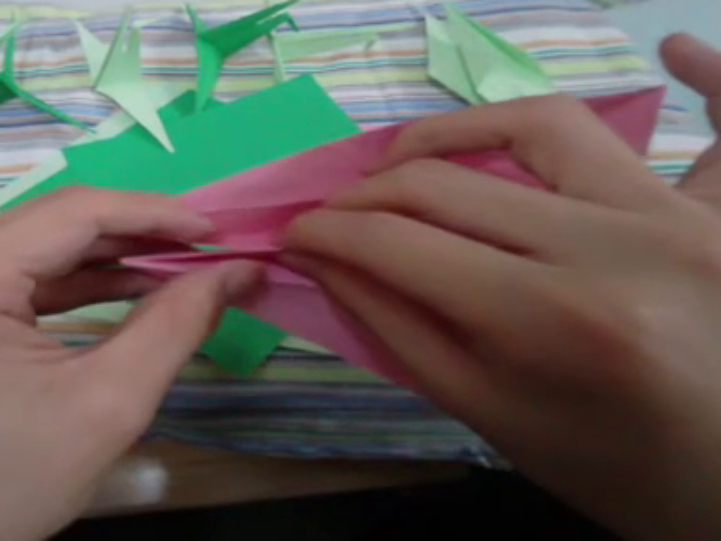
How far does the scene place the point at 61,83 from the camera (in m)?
0.294

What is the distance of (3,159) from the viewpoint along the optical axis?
26.3 centimetres

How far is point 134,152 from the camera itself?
0.281 metres

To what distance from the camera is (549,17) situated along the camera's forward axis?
1.245 ft

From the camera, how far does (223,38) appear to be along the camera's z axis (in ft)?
1.016

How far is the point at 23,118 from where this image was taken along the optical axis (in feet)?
0.910

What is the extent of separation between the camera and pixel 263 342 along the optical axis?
23.6cm

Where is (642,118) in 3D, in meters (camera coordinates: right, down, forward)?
(0.066, -0.051, 0.176)

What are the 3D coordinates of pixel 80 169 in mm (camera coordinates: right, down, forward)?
(-129, -59, 268)

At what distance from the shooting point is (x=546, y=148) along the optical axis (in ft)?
0.495

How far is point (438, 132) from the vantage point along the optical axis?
161 mm
